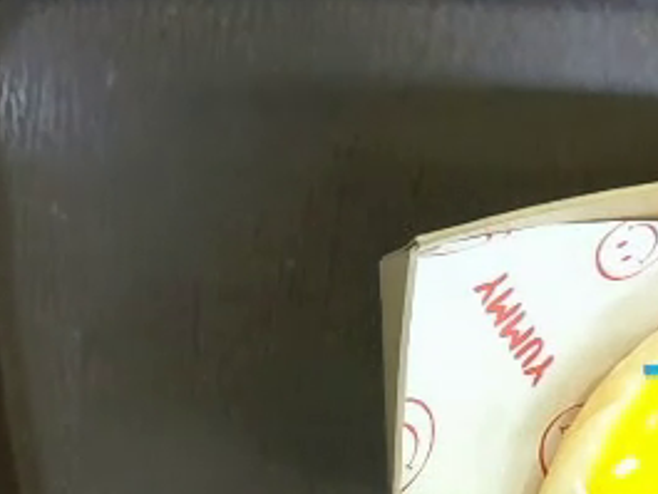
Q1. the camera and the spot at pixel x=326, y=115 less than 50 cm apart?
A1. yes

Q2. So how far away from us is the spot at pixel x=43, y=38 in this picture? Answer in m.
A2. about 0.201 m

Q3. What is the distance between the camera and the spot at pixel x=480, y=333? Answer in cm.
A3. about 14.7 cm

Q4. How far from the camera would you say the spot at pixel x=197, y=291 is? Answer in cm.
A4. about 21.6 cm

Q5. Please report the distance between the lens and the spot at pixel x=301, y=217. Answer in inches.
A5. about 8.3 in

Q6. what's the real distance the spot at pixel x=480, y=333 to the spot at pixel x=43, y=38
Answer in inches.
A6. about 4.9 in

